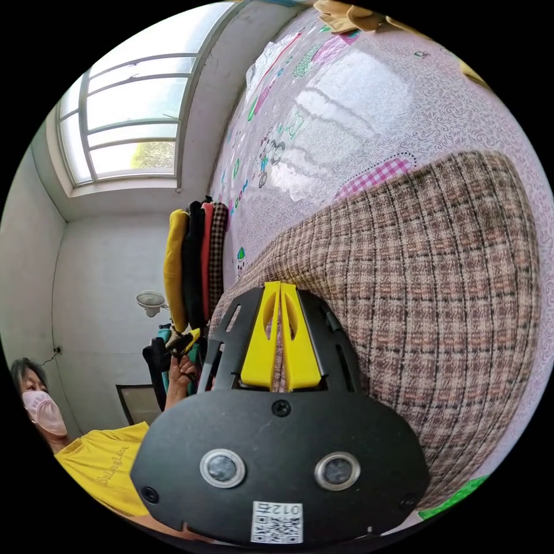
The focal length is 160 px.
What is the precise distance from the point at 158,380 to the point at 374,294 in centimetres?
89.3

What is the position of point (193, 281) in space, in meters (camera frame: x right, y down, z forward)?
(-0.376, -0.002, 0.667)

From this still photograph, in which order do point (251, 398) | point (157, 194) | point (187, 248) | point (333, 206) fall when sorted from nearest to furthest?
point (251, 398)
point (333, 206)
point (187, 248)
point (157, 194)

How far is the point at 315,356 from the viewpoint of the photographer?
0.069 metres

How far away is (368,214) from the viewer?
106 mm

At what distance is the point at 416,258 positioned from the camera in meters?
0.073

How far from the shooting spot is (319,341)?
0.248 ft

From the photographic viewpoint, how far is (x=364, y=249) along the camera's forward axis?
0.104m

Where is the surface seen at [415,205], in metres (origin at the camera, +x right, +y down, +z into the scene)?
(0.089, -0.050, 0.075)

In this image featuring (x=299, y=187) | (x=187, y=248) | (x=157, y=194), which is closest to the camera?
(x=299, y=187)

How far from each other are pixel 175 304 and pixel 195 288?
0.128 meters

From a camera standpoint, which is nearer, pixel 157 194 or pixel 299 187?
pixel 299 187

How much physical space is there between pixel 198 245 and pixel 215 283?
7.55 inches

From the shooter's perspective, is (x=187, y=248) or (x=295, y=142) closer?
(x=295, y=142)

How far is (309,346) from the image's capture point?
0.073 m

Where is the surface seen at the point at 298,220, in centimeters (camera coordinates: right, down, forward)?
(3.2, -9.6, 24.1)

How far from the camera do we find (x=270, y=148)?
0.319m

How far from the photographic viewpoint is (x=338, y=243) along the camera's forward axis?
0.397ft

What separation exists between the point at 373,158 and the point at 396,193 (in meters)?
0.075

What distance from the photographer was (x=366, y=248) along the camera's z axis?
0.103m

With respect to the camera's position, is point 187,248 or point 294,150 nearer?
point 294,150

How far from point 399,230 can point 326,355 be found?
9.0 centimetres

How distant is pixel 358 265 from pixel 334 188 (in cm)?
12.5
